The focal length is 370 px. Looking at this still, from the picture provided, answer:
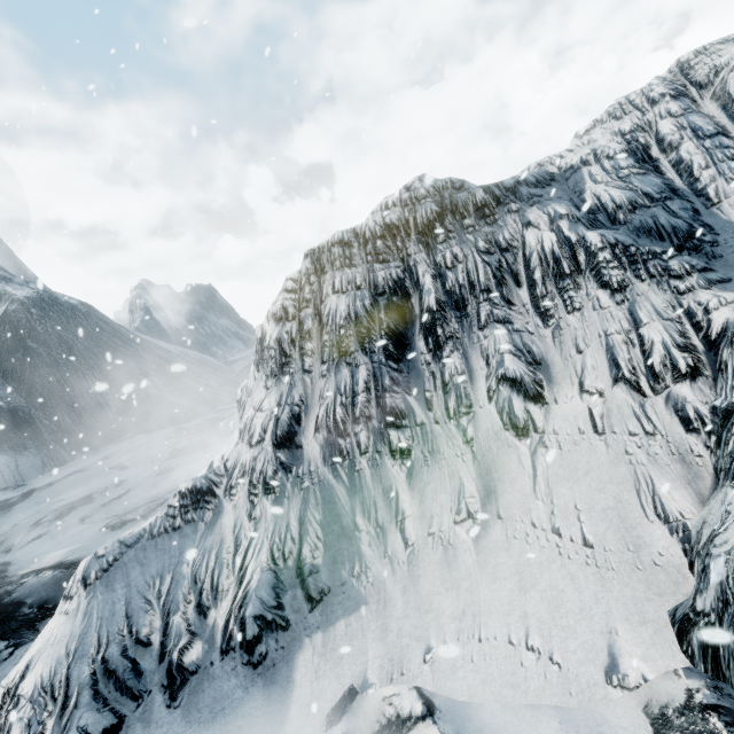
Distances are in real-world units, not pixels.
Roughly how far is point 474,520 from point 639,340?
9.62 ft

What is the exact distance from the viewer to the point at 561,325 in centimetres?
502

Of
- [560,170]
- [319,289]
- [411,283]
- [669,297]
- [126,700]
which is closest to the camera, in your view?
[126,700]

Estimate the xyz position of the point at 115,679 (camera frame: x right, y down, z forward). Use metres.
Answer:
(-2.48, 3.08, 3.62)

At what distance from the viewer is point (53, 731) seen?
130 inches

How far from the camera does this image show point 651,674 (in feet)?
8.59

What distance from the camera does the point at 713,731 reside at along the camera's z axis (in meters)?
2.11

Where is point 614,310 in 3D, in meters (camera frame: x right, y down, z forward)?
(3.22, -0.74, 4.78)

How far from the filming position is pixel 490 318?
5.44m

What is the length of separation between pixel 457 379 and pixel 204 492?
4011 millimetres

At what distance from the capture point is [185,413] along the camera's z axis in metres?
22.8

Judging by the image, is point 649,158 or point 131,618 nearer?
point 131,618

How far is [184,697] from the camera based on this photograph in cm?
353

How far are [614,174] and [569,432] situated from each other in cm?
502

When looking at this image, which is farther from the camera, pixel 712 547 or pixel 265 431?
pixel 265 431

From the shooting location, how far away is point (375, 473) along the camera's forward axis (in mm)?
4949

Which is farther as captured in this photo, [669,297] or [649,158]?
[649,158]

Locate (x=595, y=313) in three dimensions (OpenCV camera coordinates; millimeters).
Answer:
(3020, -704, 4844)

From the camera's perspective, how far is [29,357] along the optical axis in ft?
68.6

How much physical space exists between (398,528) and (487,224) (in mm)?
5084

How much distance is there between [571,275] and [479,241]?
5.35 feet

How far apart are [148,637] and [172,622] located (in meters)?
0.27

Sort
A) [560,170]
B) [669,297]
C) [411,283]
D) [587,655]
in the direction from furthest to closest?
[560,170]
[411,283]
[669,297]
[587,655]
